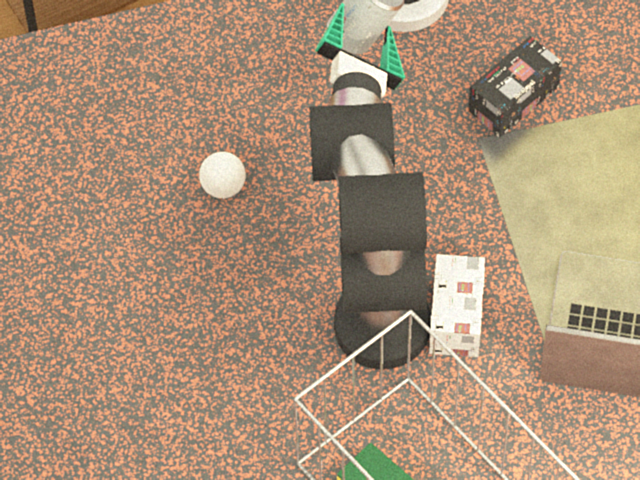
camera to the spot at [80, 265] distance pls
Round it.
Depth: 3.9 metres.

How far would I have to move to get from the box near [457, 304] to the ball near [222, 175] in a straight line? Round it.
Just about 0.4 metres.

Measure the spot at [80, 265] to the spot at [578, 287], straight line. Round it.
Straight line: 0.7 metres.

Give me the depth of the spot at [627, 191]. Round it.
It's about 4.0 metres away.

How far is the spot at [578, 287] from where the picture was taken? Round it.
3.9 metres from the camera.

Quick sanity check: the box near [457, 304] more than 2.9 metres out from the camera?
Yes

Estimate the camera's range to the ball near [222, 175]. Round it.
Maybe 3.9 metres.

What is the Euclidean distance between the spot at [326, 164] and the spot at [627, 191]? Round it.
Straight line: 0.5 metres.

